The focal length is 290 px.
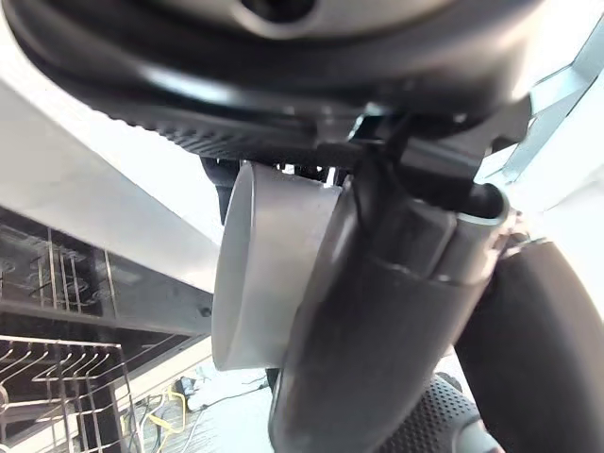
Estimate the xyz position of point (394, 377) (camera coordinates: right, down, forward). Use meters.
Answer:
(0.019, 0.033, 0.068)

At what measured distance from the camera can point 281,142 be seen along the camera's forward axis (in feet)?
0.202

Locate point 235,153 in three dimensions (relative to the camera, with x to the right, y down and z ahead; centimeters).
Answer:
(-2.2, -2.4, 8.0)

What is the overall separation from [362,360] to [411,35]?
0.063 metres

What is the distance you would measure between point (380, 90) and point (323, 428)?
3.21 inches

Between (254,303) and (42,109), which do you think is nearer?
(254,303)

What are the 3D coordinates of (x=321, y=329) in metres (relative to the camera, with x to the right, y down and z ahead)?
(0.002, 0.021, 0.067)

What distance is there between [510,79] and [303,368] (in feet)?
0.242

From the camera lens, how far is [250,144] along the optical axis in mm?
69

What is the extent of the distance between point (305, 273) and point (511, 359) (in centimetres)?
7.2

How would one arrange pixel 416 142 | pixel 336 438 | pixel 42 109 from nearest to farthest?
pixel 416 142 < pixel 336 438 < pixel 42 109

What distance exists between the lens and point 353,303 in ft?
0.202

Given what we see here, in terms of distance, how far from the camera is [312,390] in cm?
7.3

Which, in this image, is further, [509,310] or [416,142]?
[509,310]

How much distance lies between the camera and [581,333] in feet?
0.277

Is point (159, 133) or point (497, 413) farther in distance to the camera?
point (497, 413)

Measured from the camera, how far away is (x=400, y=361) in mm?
66

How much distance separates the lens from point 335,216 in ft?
0.214

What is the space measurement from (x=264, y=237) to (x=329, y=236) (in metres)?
0.024

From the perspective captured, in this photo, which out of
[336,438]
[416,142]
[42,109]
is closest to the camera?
[416,142]

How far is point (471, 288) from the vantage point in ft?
0.197

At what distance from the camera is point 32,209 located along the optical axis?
0.502 ft
